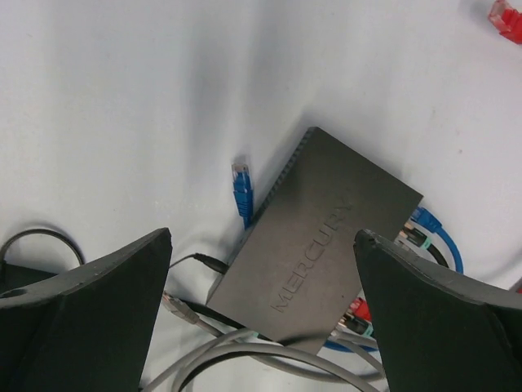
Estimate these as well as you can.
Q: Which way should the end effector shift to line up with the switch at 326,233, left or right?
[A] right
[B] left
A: A
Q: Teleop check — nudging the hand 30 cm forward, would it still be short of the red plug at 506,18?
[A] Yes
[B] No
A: B
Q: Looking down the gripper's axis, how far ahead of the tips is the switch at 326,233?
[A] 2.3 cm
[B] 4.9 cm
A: B
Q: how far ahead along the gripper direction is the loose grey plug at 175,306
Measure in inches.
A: 0.6 in
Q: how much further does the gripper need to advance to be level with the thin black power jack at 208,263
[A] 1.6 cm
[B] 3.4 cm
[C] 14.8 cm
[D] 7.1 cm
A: B
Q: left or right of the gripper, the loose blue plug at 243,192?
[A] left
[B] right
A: A
